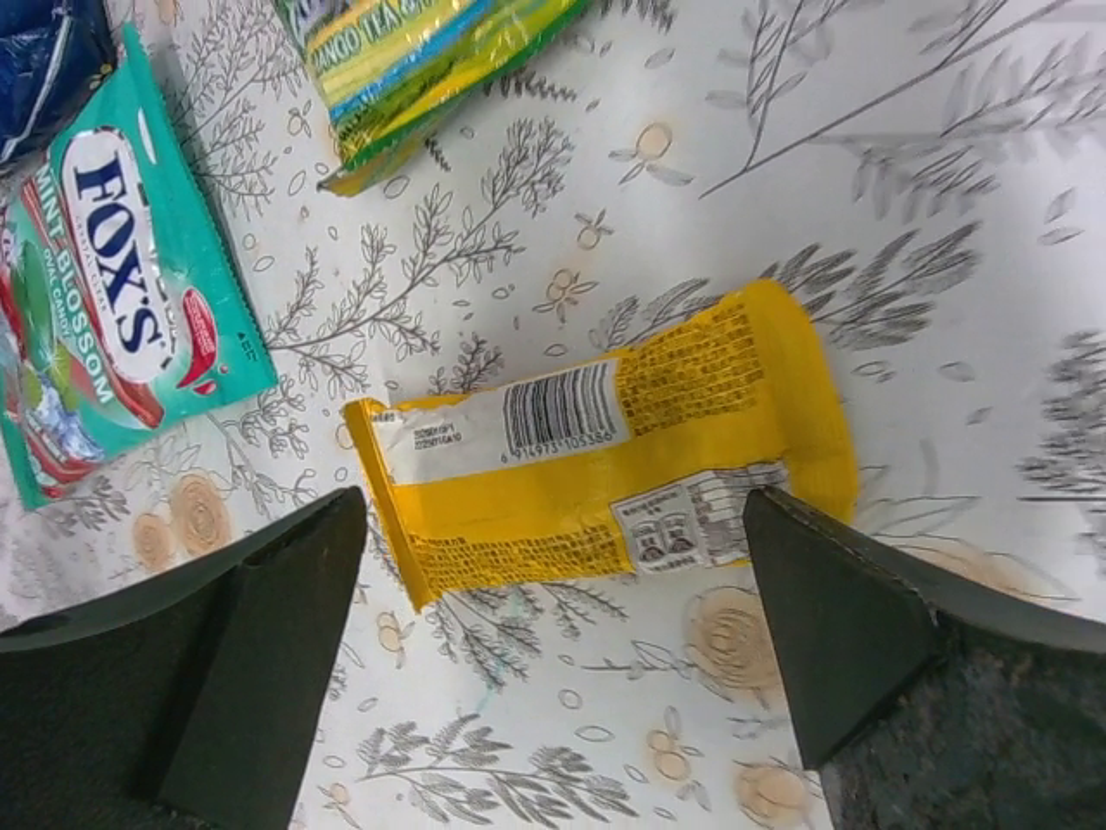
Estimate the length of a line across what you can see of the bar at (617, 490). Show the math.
Physical size ≈ 5.1 cm
Edges: (580, 366), (641, 569)
Size in the image = sqrt((641 - 580)^2 + (569 - 366)^2) = 212 px
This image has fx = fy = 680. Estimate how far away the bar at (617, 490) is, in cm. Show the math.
Distance from the camera = focal length * physical size / size in the image = 680 * 5.1 / 212 = 16.4 cm
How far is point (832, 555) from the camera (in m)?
0.105
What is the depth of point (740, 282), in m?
0.156
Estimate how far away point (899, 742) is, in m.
0.085
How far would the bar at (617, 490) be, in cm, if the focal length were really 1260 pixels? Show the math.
Distance from the camera = focal length * physical size / size in the image = 1260 * 5.1 / 212 = 30.3 cm
